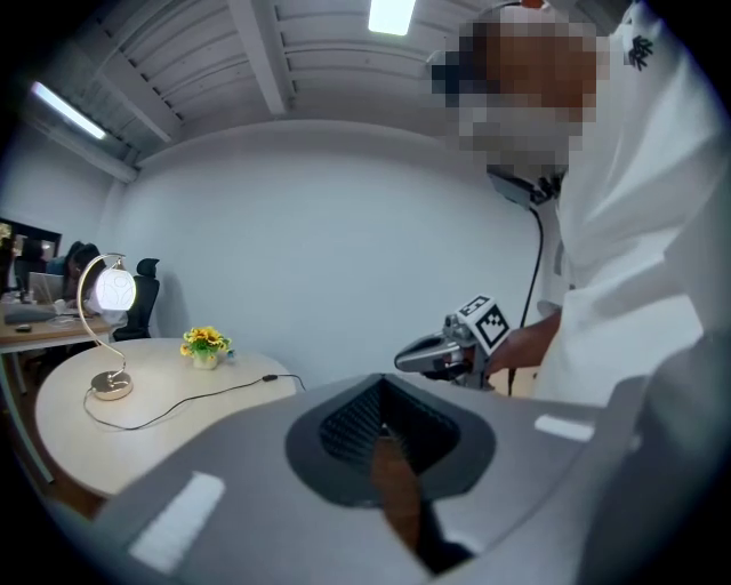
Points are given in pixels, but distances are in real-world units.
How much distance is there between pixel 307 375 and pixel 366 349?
0.490m

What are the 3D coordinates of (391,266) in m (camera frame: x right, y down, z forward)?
(0.173, -0.166, 1.250)

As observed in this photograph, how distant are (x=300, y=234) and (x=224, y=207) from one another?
0.812 m

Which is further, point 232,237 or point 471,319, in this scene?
point 232,237

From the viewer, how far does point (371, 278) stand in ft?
4.061

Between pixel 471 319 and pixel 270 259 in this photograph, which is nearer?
pixel 471 319

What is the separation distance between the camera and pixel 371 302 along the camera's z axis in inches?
48.62

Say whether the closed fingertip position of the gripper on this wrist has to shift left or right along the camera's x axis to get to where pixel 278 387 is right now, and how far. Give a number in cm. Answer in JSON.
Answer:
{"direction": "left", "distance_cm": 34.9}

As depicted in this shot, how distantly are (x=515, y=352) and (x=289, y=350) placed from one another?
1.306 m

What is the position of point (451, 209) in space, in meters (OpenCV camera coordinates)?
(0.707, -0.672, 1.293)

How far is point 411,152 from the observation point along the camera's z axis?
1.272 metres

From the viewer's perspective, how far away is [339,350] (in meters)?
1.211

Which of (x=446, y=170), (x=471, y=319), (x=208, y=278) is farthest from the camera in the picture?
(x=446, y=170)

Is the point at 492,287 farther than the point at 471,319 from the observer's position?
Yes

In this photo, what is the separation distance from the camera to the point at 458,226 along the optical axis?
129.7 cm

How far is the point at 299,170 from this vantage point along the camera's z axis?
1.208 meters

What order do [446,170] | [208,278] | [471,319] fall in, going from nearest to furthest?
[471,319]
[208,278]
[446,170]

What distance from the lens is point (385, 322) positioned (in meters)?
1.241

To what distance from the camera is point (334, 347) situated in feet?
3.961

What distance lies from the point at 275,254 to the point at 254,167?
889 millimetres

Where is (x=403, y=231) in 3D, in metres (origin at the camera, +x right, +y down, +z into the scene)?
(0.275, -0.442, 1.261)

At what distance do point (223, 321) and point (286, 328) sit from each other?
567 mm

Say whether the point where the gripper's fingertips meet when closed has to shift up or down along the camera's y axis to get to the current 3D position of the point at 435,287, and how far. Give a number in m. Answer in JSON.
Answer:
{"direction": "up", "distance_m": 0.069}

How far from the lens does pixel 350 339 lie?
1.218 m

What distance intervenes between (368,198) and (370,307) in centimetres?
84.1

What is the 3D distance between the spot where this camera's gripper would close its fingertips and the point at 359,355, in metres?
1.198

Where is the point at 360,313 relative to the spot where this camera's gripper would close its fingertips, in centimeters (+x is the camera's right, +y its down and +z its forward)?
(-6.1, 12.2, 111.7)
